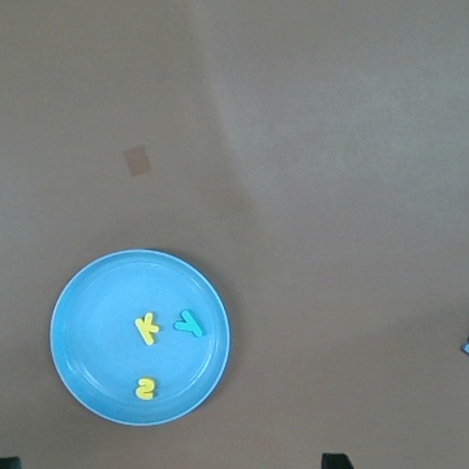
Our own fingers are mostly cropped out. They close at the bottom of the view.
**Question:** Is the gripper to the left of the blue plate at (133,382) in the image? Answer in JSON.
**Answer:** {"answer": false}

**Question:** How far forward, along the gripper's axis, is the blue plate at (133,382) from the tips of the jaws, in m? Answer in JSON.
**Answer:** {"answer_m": 0.409}

